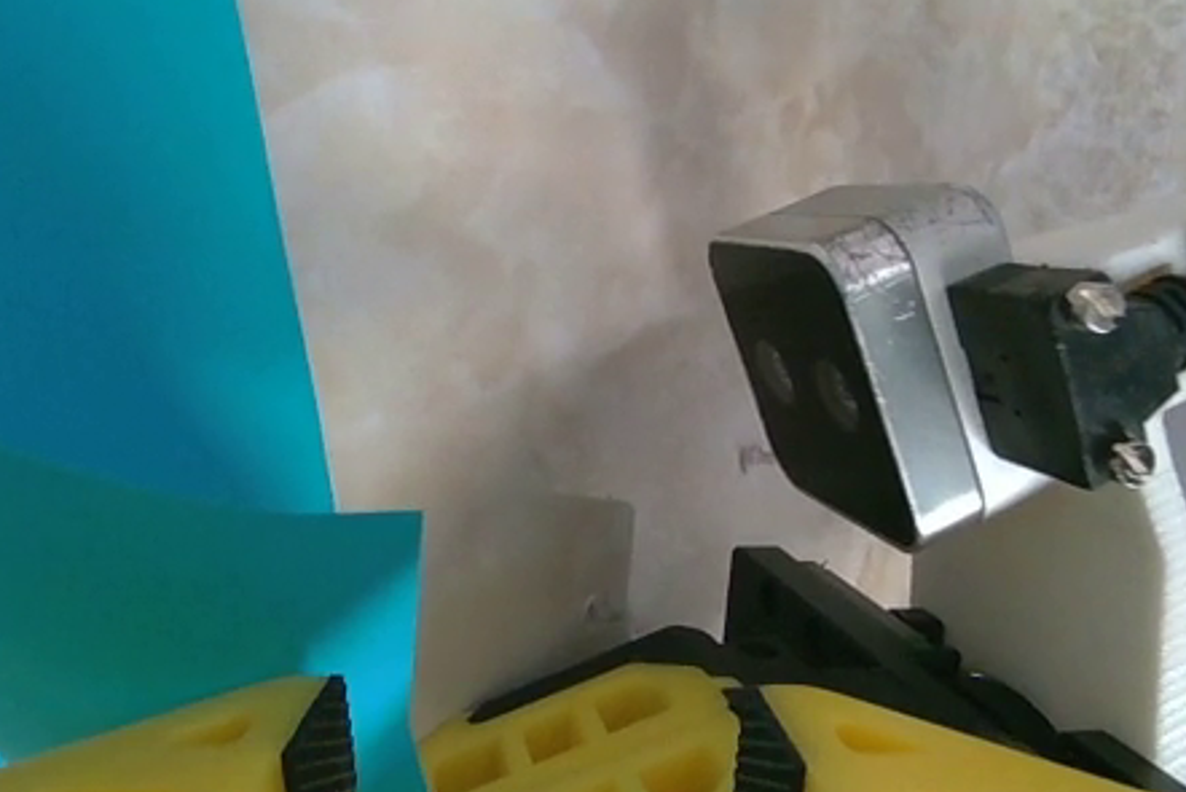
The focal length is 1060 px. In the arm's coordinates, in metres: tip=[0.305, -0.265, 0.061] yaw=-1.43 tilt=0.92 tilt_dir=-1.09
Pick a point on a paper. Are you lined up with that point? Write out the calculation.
Paper: at (9, 433)
Where the gripper would land if lowered straight down: (234, 594)
Error right in the picture ≈ -0.024 m
Error up in the picture ≈ 0.024 m
Picture right, in the arm's axes = (cos(yaw), sin(yaw)) = (cos(-1.43), sin(-1.43)) = (0.140, -0.990)
Picture up, in the arm's axes = (-sin(yaw), cos(yaw)) = (0.990, 0.140)
Move = error right × picture right + error up × picture up = -0.024 × (0.140, -0.990) + 0.024 × (0.990, 0.140) = (0.020, 0.027) m
Target = tip + move = (0.305, -0.265) + (0.020, 0.027) = (0.325, -0.238) m
Length of the move = √(0.020² + 0.027²) = 0.034 m
Lined up (within 0.02 m)? 0.034 ≥ 0.02, so no
